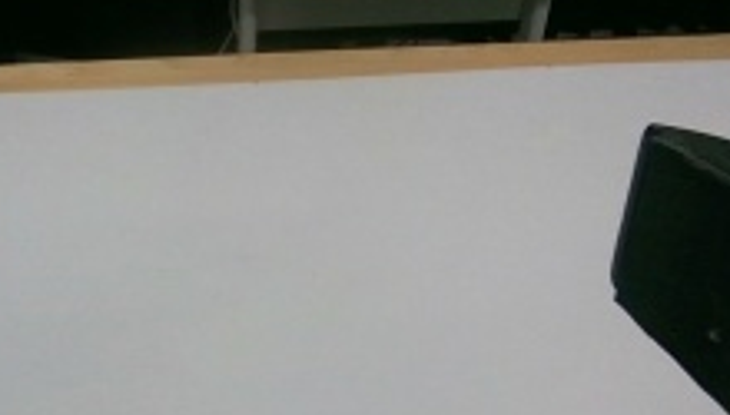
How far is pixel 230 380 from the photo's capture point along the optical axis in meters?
0.247

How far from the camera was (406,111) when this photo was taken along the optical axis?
454mm

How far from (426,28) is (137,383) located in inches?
76.88

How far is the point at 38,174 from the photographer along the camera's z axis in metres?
0.348

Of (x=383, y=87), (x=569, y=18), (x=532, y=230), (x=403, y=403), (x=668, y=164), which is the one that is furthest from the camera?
(x=569, y=18)

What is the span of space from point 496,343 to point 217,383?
105 millimetres

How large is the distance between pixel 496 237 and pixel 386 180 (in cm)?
6.5

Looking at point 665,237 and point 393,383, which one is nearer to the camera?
point 665,237

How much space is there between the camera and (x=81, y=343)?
0.252m

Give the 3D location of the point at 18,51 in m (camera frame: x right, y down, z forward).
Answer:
(-0.983, -0.444, 1.911)

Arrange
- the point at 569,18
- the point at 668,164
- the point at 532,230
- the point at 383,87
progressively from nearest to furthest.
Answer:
the point at 668,164 → the point at 532,230 → the point at 383,87 → the point at 569,18

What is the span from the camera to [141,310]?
0.271 metres

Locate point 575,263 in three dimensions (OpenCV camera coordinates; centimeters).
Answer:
(8.9, 2.4, 33.1)

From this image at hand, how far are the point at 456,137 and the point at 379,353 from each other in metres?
0.189

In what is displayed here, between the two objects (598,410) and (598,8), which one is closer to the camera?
(598,410)

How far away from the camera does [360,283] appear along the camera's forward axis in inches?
11.85

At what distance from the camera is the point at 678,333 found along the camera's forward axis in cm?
10.0

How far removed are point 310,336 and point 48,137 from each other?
211mm

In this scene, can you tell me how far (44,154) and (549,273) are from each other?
0.848 feet

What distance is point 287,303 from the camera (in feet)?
0.938

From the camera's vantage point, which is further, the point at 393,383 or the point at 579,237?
the point at 579,237

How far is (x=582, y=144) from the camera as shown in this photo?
0.434 meters

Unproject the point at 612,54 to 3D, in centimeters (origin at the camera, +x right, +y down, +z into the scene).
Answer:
(19.5, -12.3, 61.4)
